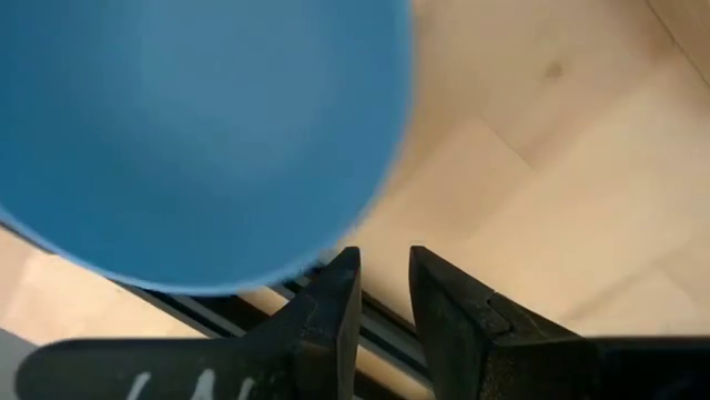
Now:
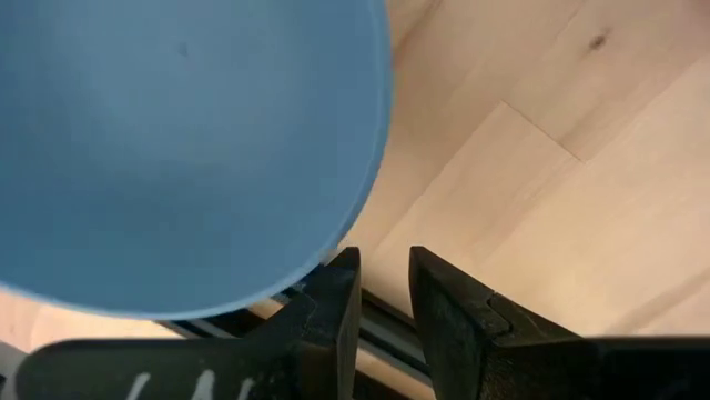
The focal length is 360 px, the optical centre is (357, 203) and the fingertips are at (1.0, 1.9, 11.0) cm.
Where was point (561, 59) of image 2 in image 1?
[528, 83]
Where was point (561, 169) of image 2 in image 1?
[520, 177]
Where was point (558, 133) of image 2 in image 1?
[517, 145]
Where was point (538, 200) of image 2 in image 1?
[499, 204]
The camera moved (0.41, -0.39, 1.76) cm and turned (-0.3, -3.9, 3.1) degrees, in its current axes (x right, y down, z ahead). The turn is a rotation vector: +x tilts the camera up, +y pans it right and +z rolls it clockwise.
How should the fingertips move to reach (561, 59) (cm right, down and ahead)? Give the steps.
In image 1: (528, 83)
Lens distortion: small
With the camera's turn undone = (528, 83) rotated by (0.3, 3.9, -3.1) degrees = (552, 67)
Disparity in x = 552 − 561 = -9 px, too small to triangulate
Estimated depth ≈ 13.5 cm
Right of the camera ≈ 7.8 cm
Down from the camera ≈ -5.5 cm
From the fingertips = (right, down, depth) − fingertips = (7.8, -5.5, 13.5) − (1.0, 1.9, 11.0) = (6.8, -7.4, 2.5) cm
Between the fingers? no
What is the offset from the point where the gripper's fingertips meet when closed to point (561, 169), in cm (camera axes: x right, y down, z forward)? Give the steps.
In image 1: (520, 177)
Lens distortion: small, but there's too little parallax to triangulate reliably
Estimated depth ≈ 15.3 cm
Right of the camera = (x − centre x) × depth ÷ focal length = (561 − 357) × 15.3 ÷ 360 = 8.7 cm
Down from the camera = (y − centre y) × depth ÷ focal length = (169 − 203) × 15.3 ÷ 360 = -1.4 cm
From the fingertips = (right, down, depth) − fingertips = (8.7, -1.4, 15.3) − (1.0, 1.9, 11.0) = (7.7, -3.3, 4.3) cm
Between the fingers? no
